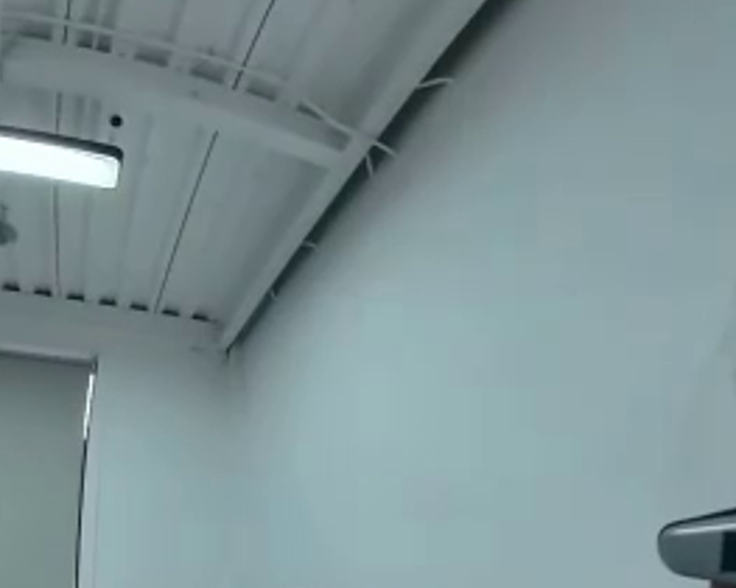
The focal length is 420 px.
Locate a white wall and estimate the distance from the camera (feet). If something is missing from the image, reply n/a.
(x=538, y=345), 3.7 feet
What is the distance between point (x=228, y=348) and point (x=219, y=340), measured point to point? Use feet.
Around 0.4 feet
